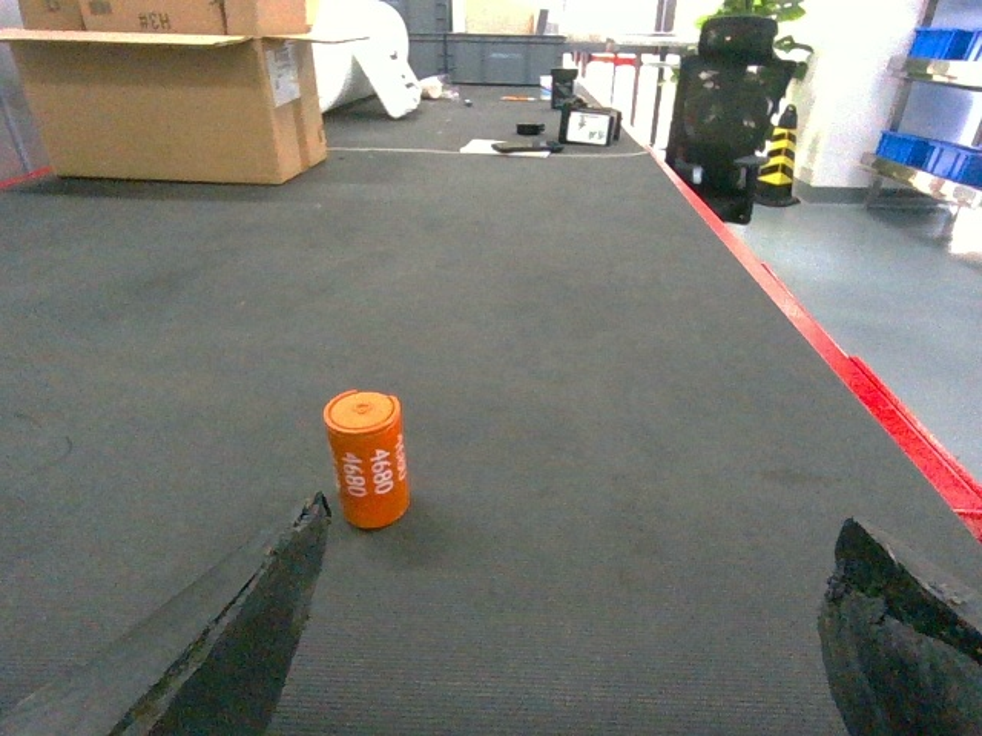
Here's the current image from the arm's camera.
hand lateral shift for the orange cap seen at (365, 457): left: 9.5 cm
tool tip to the orange cap seen at (365, 457) along axis: 22.2 cm
